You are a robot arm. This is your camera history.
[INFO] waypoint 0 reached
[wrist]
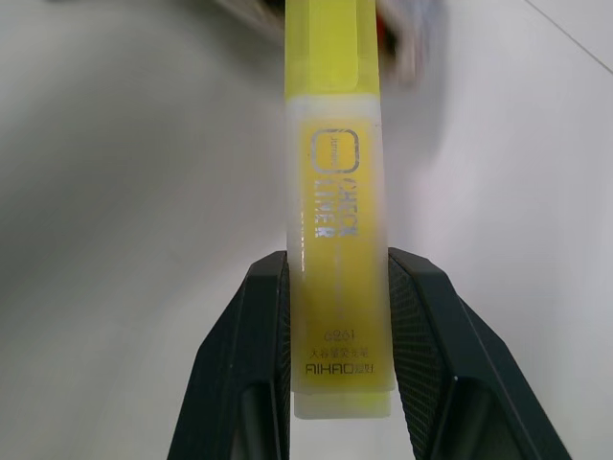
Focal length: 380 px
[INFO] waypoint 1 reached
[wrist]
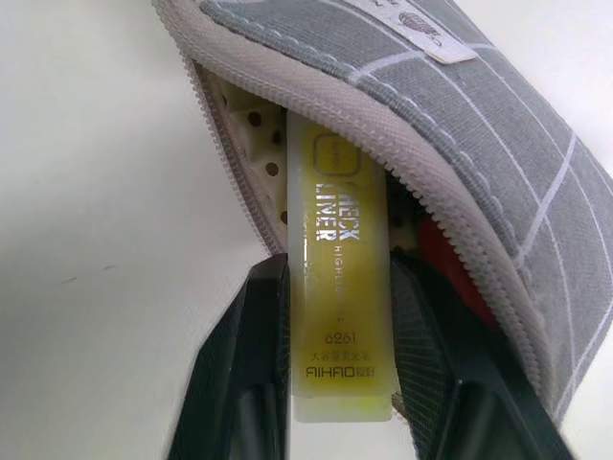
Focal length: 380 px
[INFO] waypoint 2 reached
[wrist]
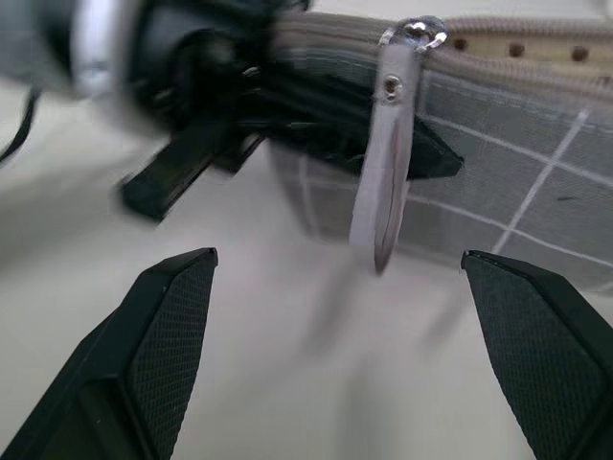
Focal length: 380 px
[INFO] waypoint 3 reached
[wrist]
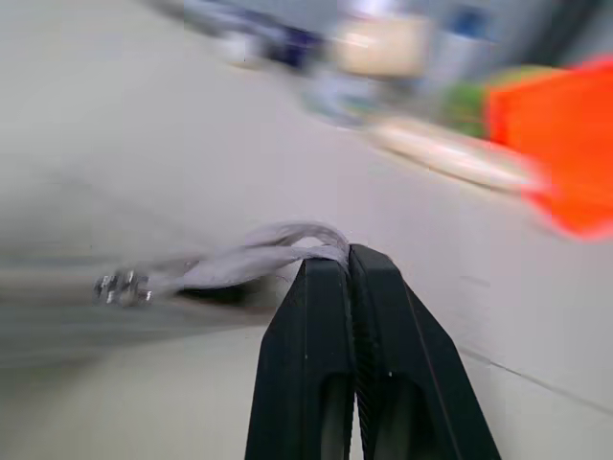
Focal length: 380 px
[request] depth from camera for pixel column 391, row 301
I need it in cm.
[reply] 7.1 cm
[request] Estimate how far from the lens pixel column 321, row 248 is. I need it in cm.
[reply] 10.5 cm
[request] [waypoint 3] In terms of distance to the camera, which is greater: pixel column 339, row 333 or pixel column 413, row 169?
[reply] Pixel column 413, row 169
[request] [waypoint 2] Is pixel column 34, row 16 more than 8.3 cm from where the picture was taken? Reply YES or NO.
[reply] YES
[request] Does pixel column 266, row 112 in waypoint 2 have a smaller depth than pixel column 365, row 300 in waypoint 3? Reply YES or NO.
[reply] NO
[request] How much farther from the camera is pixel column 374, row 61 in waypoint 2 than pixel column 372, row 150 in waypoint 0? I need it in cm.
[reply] 2.8 cm
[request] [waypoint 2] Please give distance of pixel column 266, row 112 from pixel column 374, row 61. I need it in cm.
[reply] 3.9 cm
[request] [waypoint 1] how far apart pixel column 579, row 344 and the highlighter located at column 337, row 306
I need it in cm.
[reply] 5.2 cm
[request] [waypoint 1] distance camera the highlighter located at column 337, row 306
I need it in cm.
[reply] 8.8 cm
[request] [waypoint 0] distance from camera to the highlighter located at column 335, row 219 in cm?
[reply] 8.7 cm
